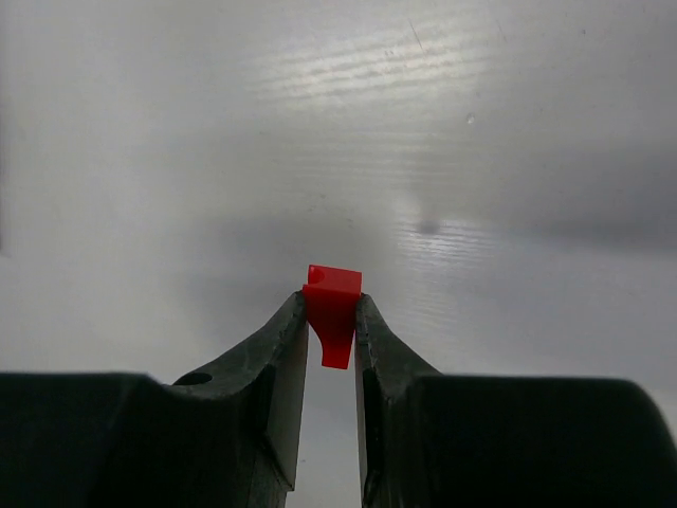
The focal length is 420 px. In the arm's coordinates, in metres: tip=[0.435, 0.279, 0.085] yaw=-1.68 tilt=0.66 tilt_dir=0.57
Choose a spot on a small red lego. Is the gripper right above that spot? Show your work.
Small red lego: at (335, 309)
Spot straight below the gripper: (332, 303)
Offset right in the picture ≈ 0.004 m
Offset up in the picture ≈ 0.000 m
Picture right, in the arm's axes = (cos(yaw), sin(yaw)) = (cos(-1.68), sin(-1.68)) = (-0.109, -0.994)
Picture up, in the arm's axes = (-sin(yaw), cos(yaw)) = (0.994, -0.109)
Move = offset right × picture right + offset up × picture up = 0.004 × (-0.109, -0.994) + 0.000 × (0.994, -0.109) = (0.000, -0.004) m
Target = tip + move = (0.435, 0.279) + (0.000, -0.004) = (0.435, 0.275) m
Distance to move = √(0.000² + (-0.004)²) = 0.004 m
Lined up (within 0.02 m)? 0.004 < 0.02, so yes
